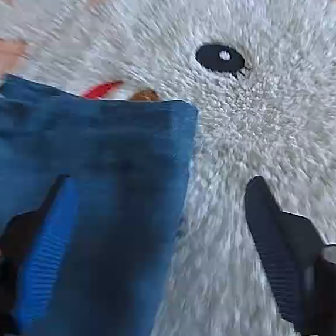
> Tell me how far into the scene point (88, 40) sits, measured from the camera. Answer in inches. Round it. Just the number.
9
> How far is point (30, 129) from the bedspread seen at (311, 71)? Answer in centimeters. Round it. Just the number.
16
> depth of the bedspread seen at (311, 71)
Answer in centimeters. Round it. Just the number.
19
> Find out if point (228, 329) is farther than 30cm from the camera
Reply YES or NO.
NO
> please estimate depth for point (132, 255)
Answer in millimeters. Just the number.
137
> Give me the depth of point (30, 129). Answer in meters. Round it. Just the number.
0.16
